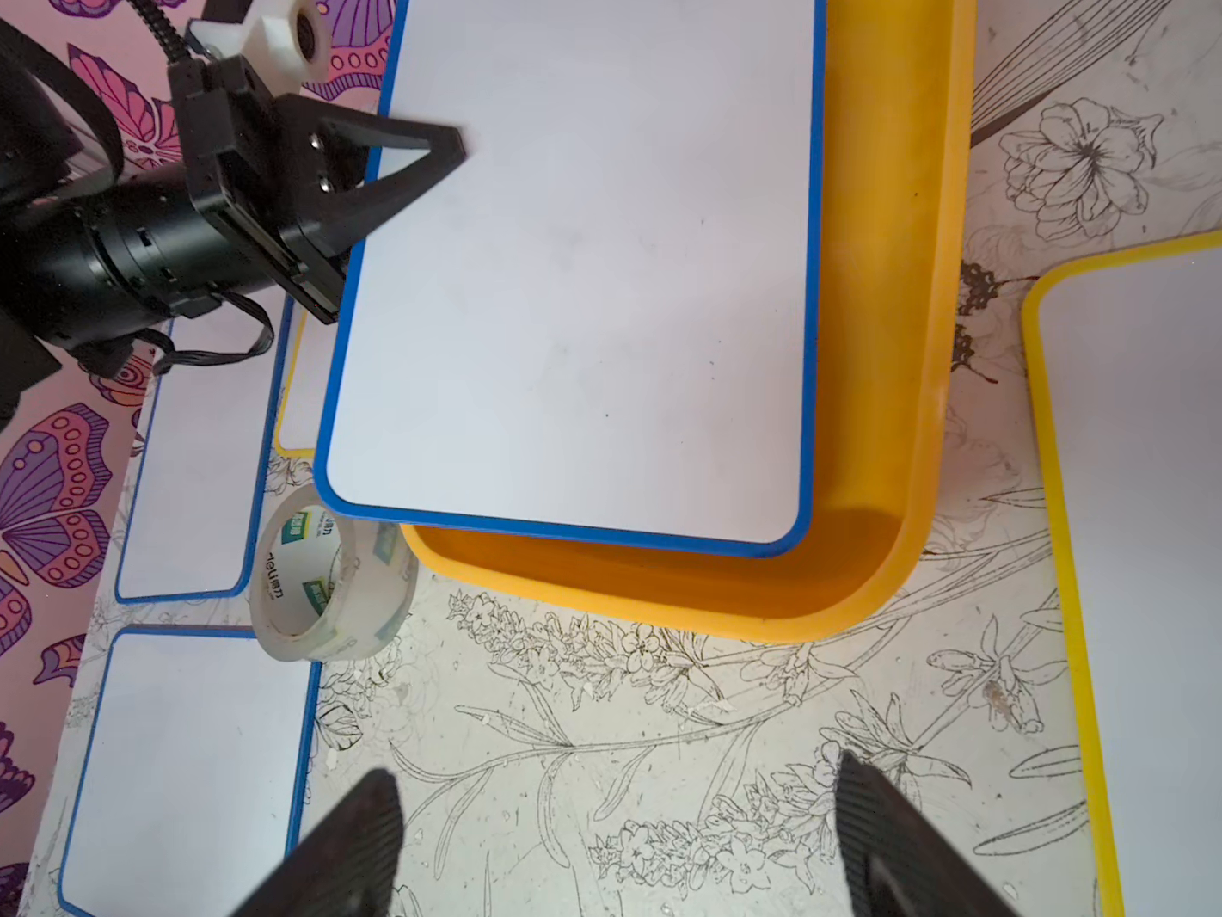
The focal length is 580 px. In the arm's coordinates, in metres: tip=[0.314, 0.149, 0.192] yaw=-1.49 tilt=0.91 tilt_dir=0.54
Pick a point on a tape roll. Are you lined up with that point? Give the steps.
Tape roll: pixel (312, 563)
Spot straight below the gripper: (831, 731)
Error right in the image ~ -0.336 m
Error up in the image ~ 0.087 m
Image right, in the arm's axes = (cos(yaw), sin(yaw)) = (cos(-1.49), sin(-1.49)) = (0.081, -0.997)
Image up, in the arm's axes = (-sin(yaw), cos(yaw)) = (0.997, 0.081)
Move = error right * image right + error up * image up = -0.336 * (0.081, -0.997) + 0.087 * (0.997, 0.081) = (0.060, 0.342) m
New position = tip + move = (0.314, 0.149) + (0.060, 0.342) = (0.374, 0.491) m
Length of the move = sqrt(0.060**2 + 0.342**2) = 0.347 m
Lined up (within 0.02 m)? 0.347 >= 0.02, so no
